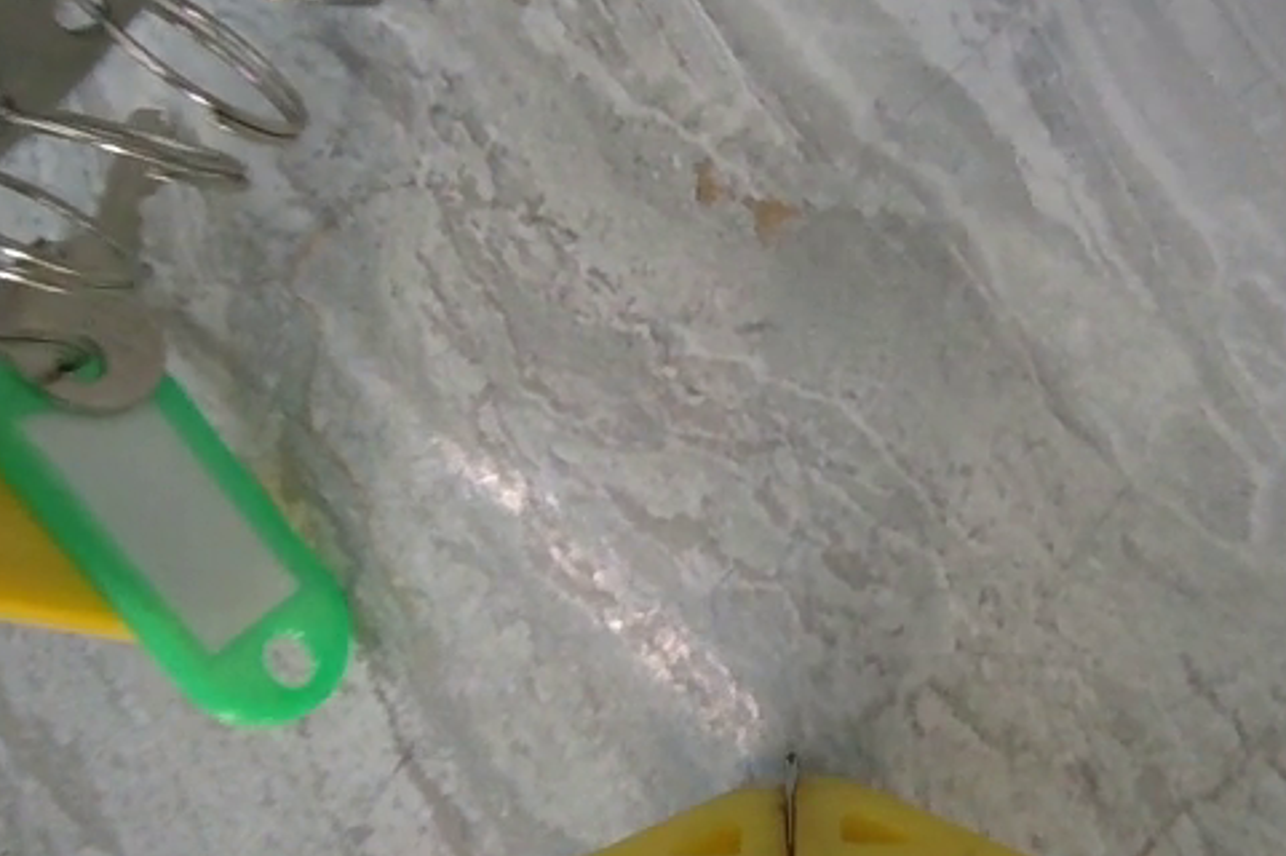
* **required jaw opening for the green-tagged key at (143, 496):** 2 cm
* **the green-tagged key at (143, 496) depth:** 11 cm
